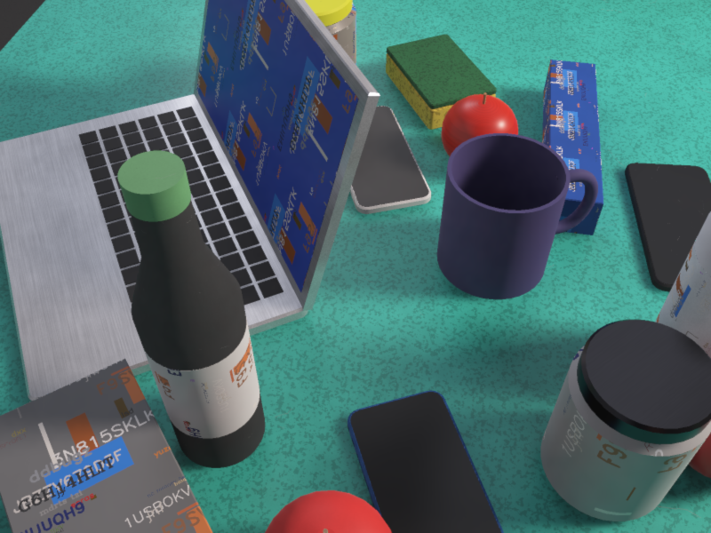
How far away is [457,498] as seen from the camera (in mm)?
462

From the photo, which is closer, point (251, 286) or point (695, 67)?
point (251, 286)

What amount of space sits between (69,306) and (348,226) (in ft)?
0.770

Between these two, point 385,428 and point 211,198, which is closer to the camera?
point 385,428

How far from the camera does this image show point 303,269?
549 millimetres

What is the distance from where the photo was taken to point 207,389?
1.362 ft

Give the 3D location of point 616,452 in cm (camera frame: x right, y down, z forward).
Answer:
(14.2, 10.1, 39.9)

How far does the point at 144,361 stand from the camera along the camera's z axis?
0.527 metres

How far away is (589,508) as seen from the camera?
451 millimetres

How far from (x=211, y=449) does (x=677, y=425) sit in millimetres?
274

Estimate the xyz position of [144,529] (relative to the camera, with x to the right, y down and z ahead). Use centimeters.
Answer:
(-11.4, 14.3, 39.7)

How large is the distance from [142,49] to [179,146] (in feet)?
0.657

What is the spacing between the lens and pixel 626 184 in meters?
0.670

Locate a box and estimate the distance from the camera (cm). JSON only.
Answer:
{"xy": [574, 131], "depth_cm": 66.1}

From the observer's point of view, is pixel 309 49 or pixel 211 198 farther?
pixel 211 198

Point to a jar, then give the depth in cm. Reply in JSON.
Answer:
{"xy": [627, 419], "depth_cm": 38.3}

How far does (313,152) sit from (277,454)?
8.20 inches

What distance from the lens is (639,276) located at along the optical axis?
0.596 meters

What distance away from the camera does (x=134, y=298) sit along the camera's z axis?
387 millimetres
